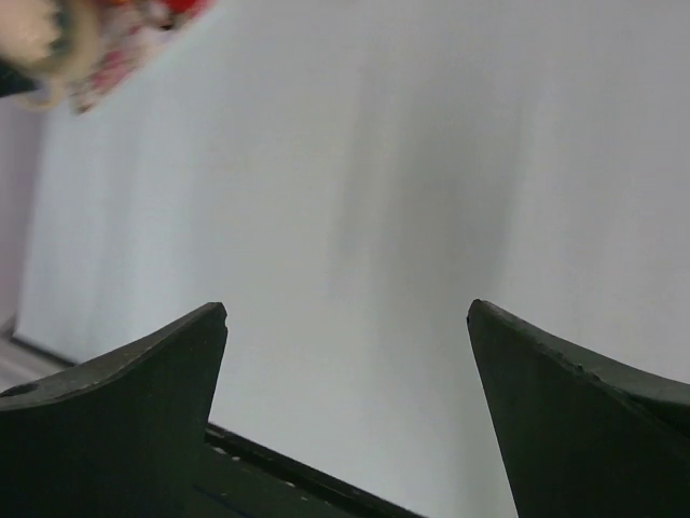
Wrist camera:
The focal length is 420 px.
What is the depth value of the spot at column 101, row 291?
23.7 inches
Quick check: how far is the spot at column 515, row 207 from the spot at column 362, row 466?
11.6 inches
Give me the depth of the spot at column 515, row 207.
14.7 inches
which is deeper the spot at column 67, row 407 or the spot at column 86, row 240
the spot at column 86, row 240
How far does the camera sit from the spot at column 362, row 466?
16.9 inches
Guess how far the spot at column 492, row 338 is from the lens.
5.0 inches
